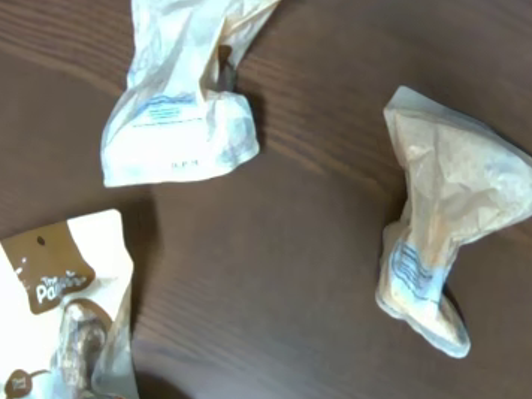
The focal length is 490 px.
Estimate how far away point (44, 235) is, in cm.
37.4
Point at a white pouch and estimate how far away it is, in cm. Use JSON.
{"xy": [180, 127], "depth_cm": 36.8}
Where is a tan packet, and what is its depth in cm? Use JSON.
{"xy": [47, 278], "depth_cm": 38.3}
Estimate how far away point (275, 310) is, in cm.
39.7
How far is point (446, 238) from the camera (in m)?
0.351
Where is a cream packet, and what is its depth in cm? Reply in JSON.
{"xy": [481, 187], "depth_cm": 37.5}
